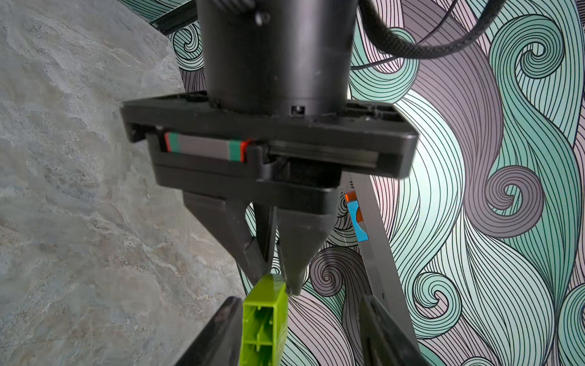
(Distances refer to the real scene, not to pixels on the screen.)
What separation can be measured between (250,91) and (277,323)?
93 millimetres

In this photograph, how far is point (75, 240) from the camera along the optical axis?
28.9 centimetres

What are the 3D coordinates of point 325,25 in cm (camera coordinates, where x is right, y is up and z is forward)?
(1.0, 4.6, 6.9)

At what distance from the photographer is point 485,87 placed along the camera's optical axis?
52.1cm

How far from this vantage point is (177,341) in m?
0.392

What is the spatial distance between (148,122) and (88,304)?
329 mm

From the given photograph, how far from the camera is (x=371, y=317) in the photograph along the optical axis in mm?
82

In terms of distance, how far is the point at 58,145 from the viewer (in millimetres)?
297

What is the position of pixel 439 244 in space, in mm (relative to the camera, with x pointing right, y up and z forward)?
(373, -145, 561)

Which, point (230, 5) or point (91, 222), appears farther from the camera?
point (91, 222)

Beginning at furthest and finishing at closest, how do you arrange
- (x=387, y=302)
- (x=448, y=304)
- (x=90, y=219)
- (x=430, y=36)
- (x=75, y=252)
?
(x=448, y=304) > (x=430, y=36) > (x=387, y=302) > (x=90, y=219) > (x=75, y=252)

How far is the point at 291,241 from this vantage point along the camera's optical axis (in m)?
0.095

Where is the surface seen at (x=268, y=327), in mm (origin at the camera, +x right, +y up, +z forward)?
(-11, -63, 105)

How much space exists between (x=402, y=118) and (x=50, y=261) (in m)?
0.377

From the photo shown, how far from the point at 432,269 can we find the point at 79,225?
709 millimetres

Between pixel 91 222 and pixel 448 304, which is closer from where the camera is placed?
pixel 91 222

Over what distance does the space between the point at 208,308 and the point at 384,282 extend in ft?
1.213

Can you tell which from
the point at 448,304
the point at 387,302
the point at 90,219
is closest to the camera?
the point at 90,219

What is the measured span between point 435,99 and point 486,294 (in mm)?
475

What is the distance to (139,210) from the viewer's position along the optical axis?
0.386 meters

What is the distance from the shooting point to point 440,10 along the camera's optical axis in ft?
1.737

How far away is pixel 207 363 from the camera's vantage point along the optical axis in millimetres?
66

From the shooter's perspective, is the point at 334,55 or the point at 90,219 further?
the point at 90,219
